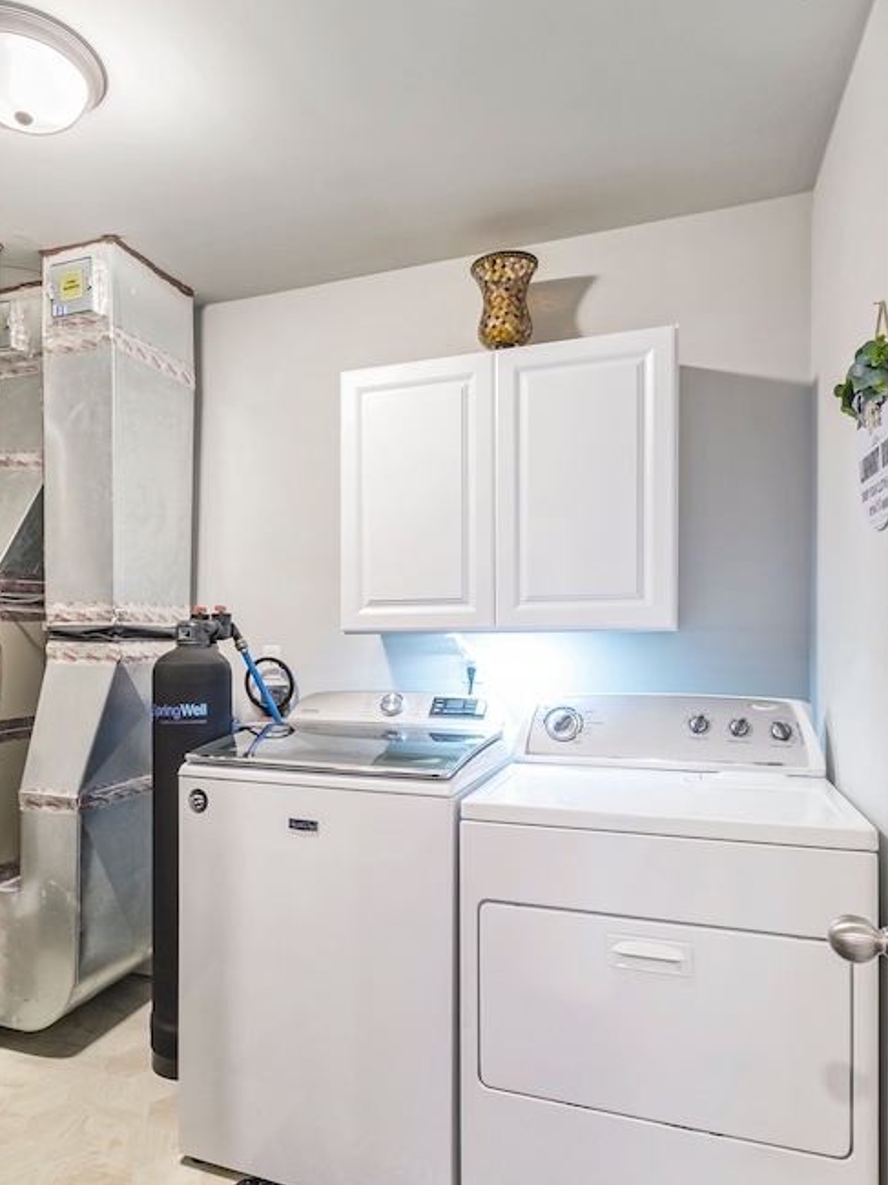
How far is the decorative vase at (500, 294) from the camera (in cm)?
232.2
